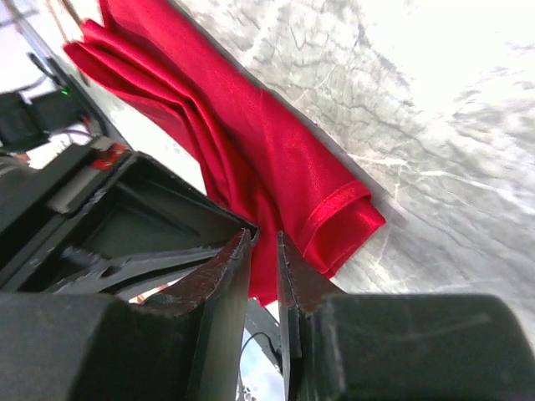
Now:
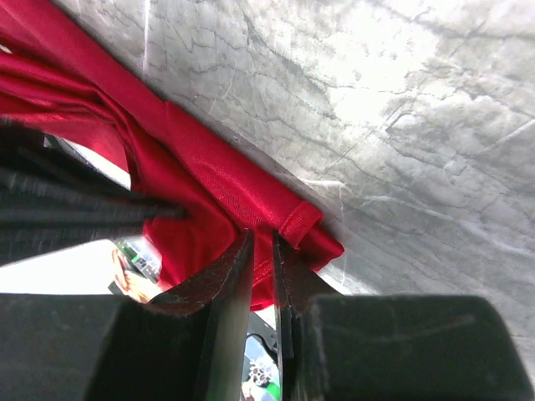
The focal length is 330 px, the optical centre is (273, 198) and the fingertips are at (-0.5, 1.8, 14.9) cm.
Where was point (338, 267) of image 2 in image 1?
[379, 244]
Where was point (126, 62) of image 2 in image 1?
[229, 54]
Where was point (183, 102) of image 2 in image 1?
[274, 91]
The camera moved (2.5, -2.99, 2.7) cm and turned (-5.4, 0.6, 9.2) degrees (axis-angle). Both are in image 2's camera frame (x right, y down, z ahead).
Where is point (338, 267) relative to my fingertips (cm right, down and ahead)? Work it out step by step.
In image 1: (379, 244)
Lens distortion: small
With the camera's turn undone = (379, 244) rotated by (5.4, -0.6, -9.2) degrees = (378, 196)
Parallax in y = 196 − 267 = -71 px
Pixels from centre = 196 − 198 = -2 px
Depth = (focal length × move down − pixels from centre × move ahead) / parallax = (330 × (-2.99) − (-2) × 2.7) / (-71) = (-986.7 − (-5.4)) / (-71) = -981.3 / (-71) = 13.8 cm
Right of the camera = (x − centre x) × depth / focal length = (338 − 273) × 13.8 / 330 = 2.7 cm
Down from the camera = (y − centre y) × depth / focal length = (267 − 198) × 13.8 / 330 = 2.9 cm
From the fingertips = (right, down, depth) − fingertips = (2.7, 2.9, 13.8) − (-0.5, 1.8, 14.9) = (3.2, 1.1, -1.1) cm
Between the fingers? maybe
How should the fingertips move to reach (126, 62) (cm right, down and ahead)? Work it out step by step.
In image 1: (229, 54)
Lens distortion: small
With the camera's turn undone = (229, 54) rotated by (5.4, -0.6, -9.2) degrees = (197, 25)
Parallax in x = 197 − 126 = 71 px
Pixels from centre = 197 − 273 = -76 px
Depth = (focal length × move right − pixels from centre × move ahead) / parallax = (330 × 2.5 − (-76) × 2.7) / 71 = (825 − (-205.2)) / 71 = 1030.2 / 71 = 14.5 cm
Right of the camera = (x − centre x) × depth / focal length = (126 − 273) × 14.5 / 330 = -6.5 cm
Down from the camera = (y − centre y) × depth / focal length = (62 − 198) × 14.5 / 330 = -6.0 cm
From the fingertips = (right, down, depth) − fingertips = (-6.5, -6.0, 14.5) − (-0.5, 1.8, 14.9) = (-6.0, -7.8, -0.4) cm
Between the fingers? no
